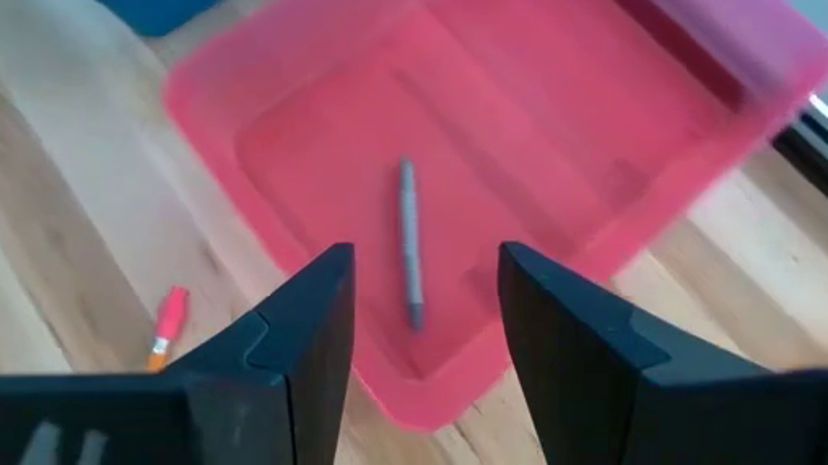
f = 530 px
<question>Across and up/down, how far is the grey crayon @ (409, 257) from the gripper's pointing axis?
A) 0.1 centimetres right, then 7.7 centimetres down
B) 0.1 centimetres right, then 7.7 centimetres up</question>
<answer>A</answer>
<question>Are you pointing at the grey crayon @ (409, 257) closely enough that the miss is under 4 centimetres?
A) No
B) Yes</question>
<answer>A</answer>
